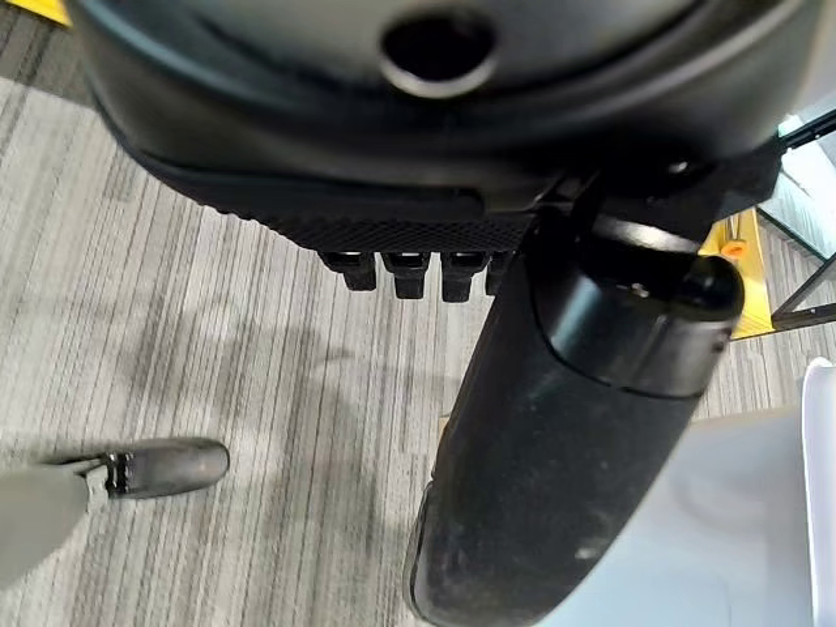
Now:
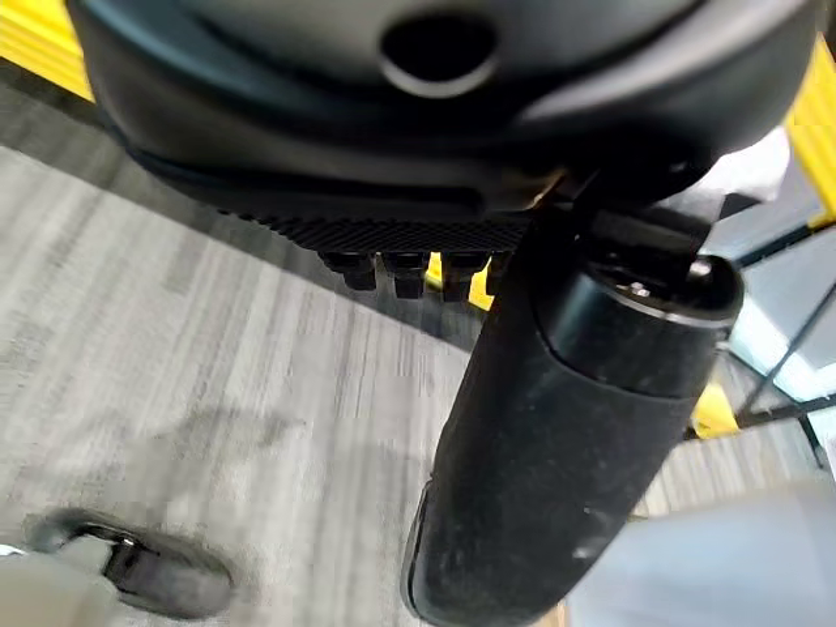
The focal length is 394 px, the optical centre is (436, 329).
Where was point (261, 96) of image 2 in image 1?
on the gripper
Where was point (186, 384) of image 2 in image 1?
[213, 305]
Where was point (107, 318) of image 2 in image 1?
[126, 241]
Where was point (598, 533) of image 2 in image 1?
on the gripper
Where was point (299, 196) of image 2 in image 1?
on the gripper
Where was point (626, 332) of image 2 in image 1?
on the gripper
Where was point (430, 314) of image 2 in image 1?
hidden
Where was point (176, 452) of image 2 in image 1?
[214, 371]
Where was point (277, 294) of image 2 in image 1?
hidden
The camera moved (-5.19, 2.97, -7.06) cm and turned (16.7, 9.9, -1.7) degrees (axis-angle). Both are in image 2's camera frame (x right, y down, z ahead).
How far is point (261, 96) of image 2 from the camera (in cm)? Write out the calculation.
Match in image 1: it moves with the camera, so can't triangulate
Depth ≈ 4.9 cm
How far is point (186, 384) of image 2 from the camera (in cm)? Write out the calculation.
Match in image 1: (213, 305)
Lens distortion: small
With the camera's turn undone = (213, 305) rotated by (-16.7, -9.9, 1.7) degrees = (104, 417)
Shift in x = 104 - 186 = -82 px
Pixels from centre = 104 - 436 = -332 px
Depth = (focal length · move right - pixels from centre · move ahead) / shift = (394 · (-5.19) - (-332) · (-7.06)) / (-82) = (-2044.86 - 2343.92) / (-82) = -4388.78 / (-82) = 53.5 cm
